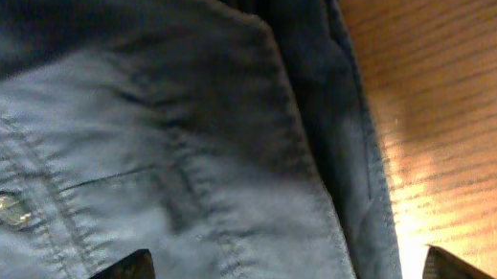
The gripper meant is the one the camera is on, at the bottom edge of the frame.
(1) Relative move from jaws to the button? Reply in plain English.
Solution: 10.8 cm left, 0.4 cm up and 2.8 cm forward in the gripper frame.
